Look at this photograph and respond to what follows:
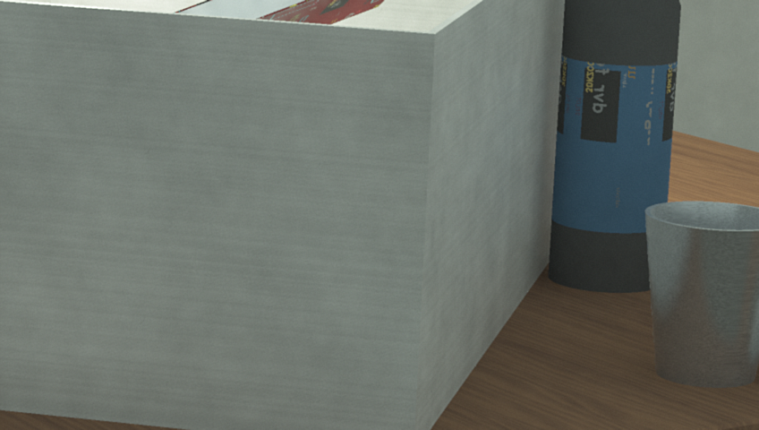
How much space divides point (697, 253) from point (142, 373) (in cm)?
33.1

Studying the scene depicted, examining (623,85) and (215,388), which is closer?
(215,388)

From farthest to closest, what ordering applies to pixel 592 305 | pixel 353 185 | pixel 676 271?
1. pixel 592 305
2. pixel 676 271
3. pixel 353 185

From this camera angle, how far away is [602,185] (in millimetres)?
1858

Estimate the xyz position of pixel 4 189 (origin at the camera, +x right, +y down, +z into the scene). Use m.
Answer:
(-0.198, -0.013, 1.509)

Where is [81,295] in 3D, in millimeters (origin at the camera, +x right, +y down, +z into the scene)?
(-157, 42, 1512)

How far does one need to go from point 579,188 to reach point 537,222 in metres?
0.04

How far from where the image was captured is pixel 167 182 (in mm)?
1490

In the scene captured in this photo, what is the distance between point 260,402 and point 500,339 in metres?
0.27

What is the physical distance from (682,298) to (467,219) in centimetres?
13.8

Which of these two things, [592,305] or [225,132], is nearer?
[225,132]

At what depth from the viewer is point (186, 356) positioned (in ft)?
4.94

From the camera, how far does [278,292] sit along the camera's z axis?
4.886 ft

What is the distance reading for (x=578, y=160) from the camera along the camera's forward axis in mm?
1863

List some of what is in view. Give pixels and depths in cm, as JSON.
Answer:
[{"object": "cup", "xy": [704, 292], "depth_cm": 163.0}]

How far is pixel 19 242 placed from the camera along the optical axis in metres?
1.51

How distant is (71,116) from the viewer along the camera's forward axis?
1494 millimetres

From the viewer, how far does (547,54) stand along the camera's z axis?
6.091 ft
